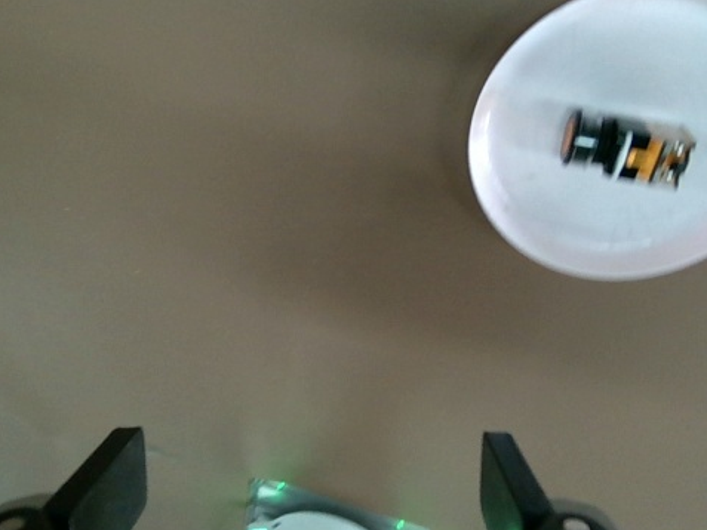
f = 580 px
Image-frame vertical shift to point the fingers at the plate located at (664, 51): up
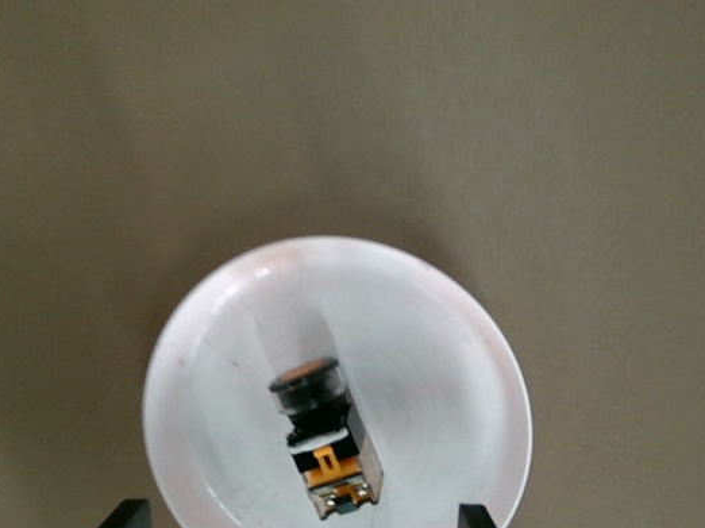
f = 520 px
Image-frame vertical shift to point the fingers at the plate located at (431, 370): up
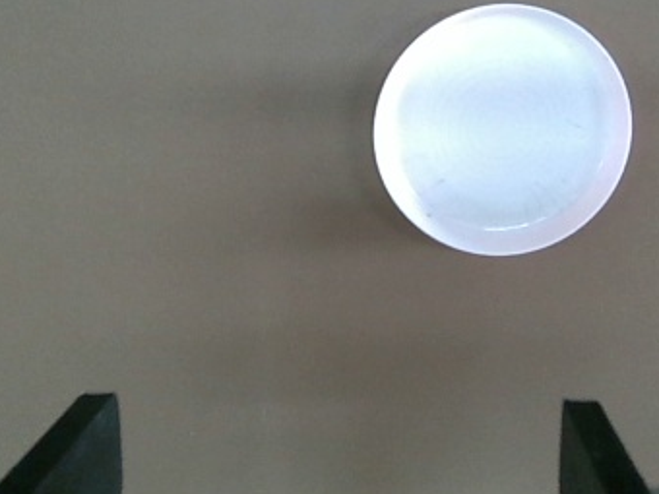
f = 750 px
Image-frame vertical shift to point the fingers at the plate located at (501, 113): up
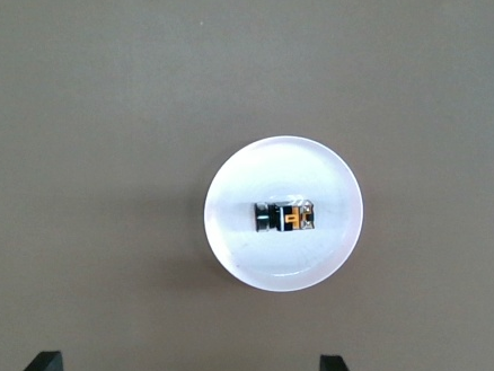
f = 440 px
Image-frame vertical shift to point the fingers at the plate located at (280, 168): up
